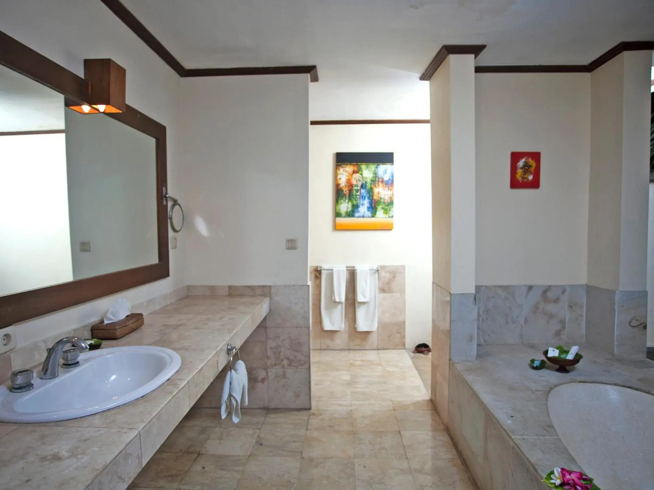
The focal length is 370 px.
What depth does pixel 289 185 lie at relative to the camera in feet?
8.76

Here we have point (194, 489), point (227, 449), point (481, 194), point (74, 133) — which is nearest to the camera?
point (74, 133)

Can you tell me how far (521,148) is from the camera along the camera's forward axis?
267cm

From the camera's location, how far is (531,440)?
1.48 m

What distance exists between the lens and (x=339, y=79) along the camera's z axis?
2.84 meters

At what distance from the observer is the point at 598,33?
7.22ft

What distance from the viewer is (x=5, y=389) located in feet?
3.69

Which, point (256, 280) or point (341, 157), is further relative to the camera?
point (341, 157)

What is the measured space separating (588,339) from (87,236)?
10.4 feet

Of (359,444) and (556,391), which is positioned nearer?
(556,391)

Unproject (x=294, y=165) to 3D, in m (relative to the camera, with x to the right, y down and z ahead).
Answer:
(-0.23, -0.57, 2.66)

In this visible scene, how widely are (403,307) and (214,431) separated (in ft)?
7.64

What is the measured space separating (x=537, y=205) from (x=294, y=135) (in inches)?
71.2

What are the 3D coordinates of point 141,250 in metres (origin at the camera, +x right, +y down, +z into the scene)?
(-1.08, 0.03, 2.15)

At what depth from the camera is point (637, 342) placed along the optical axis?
7.91 ft

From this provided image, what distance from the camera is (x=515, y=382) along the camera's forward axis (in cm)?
205

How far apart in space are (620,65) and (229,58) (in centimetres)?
253

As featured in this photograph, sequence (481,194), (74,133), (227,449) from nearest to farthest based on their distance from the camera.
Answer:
1. (74,133)
2. (227,449)
3. (481,194)

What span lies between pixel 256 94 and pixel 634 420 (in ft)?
9.67

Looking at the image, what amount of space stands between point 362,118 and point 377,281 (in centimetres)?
172

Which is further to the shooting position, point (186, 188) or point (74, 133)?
point (186, 188)

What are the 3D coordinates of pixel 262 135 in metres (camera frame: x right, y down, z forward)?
(-0.47, -0.78, 2.67)

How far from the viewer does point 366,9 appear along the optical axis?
1.93 meters
